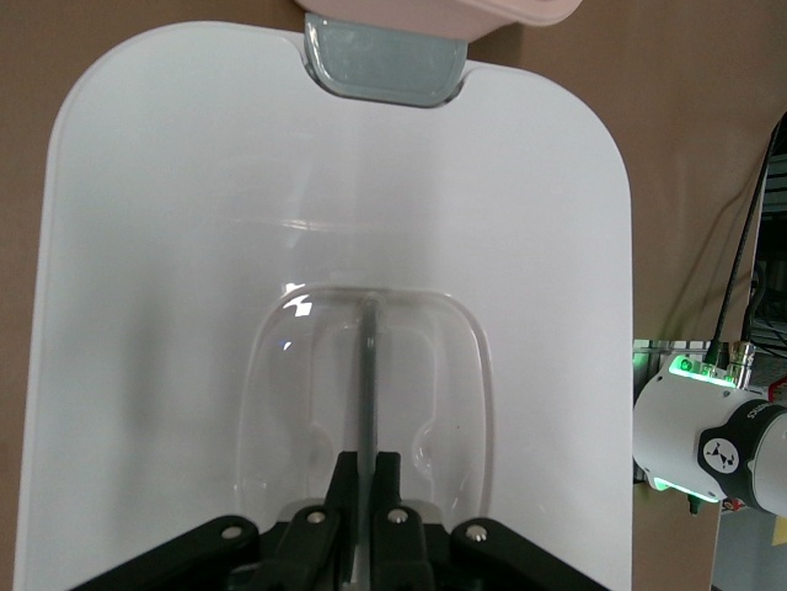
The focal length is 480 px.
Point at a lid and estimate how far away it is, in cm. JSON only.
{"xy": [185, 246], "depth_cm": 18.9}
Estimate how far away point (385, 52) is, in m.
0.187
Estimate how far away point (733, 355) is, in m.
0.652
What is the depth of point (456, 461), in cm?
20.5
